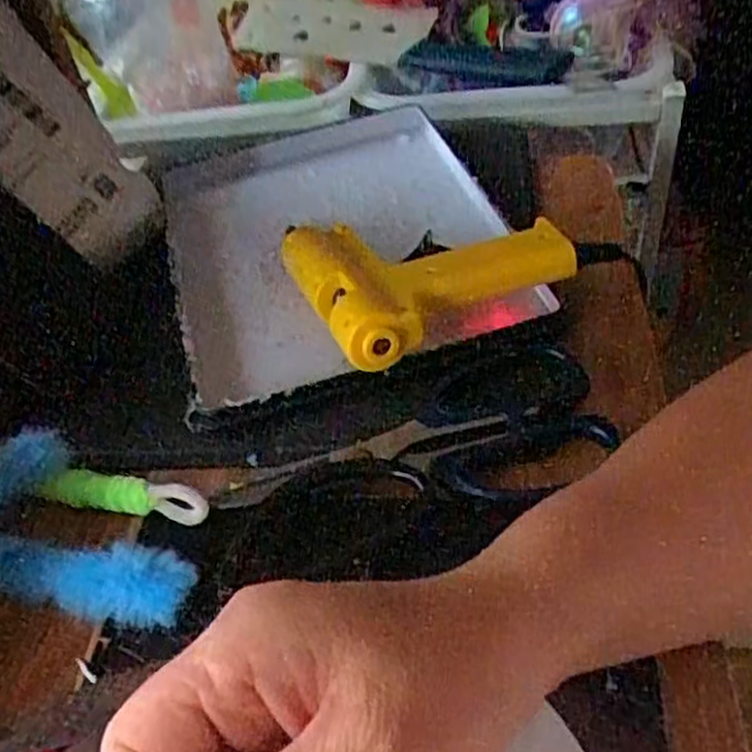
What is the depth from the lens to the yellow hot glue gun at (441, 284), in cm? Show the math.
Opposite edges: (284, 267), (630, 256)
Actual size across the line of sight ~ 18.0 cm
Size in pixels = sqrt((630 - 284)**2 + (267 - 256)**2) = 346 px
Focal length ~ 770 px
Distance from the camera = focal length * actual size / size in pixels = 770 * 18.0 / 346 = 40.1 cm
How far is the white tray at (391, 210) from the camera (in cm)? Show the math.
Opposite edges: (177, 317), (506, 222)
Actual size across the line of sight ~ 20.7 cm
Size in pixels = sqrt((506 - 177)**2 + (317 - 222)**2) = 342 px
Distance from the camera = focal length * actual size / size in pixels = 770 * 20.7 / 342 = 46.6 cm
